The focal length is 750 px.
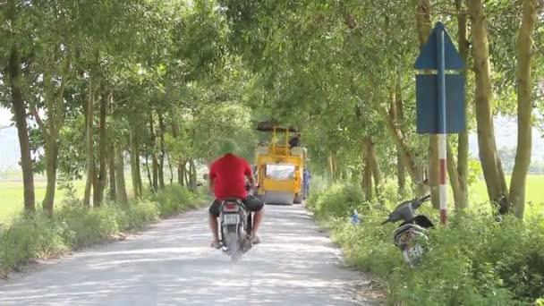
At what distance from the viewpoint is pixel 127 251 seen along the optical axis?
15.9 m

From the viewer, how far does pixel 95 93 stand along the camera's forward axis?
886 inches

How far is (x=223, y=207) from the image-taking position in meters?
11.8

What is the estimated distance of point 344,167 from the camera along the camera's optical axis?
3928 centimetres

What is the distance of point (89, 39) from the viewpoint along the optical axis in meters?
15.9

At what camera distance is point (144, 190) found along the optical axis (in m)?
37.3

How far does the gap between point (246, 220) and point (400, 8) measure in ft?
13.7

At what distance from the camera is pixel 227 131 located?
43.7 m

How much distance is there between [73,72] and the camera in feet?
62.7

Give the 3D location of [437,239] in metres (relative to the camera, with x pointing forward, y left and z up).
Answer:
(8.18, -1.79, -0.94)

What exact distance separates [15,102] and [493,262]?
1211 cm

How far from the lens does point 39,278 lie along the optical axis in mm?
11641

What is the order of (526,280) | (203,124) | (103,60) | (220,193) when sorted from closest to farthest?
(526,280) → (220,193) → (103,60) → (203,124)

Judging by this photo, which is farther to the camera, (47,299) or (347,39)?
(347,39)

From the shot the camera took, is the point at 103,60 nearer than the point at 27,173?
No

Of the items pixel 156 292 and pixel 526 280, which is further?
pixel 156 292

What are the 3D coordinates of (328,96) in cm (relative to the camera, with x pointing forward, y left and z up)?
(2030, -153, 153)

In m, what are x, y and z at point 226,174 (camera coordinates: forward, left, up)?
(12.04, 0.72, -0.34)

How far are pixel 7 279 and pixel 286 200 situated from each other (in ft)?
106

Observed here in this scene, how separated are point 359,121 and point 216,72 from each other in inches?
300

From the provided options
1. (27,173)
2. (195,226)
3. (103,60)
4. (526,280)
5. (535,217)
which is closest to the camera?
(526,280)

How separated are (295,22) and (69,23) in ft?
13.2

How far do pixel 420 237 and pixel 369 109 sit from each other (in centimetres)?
1270
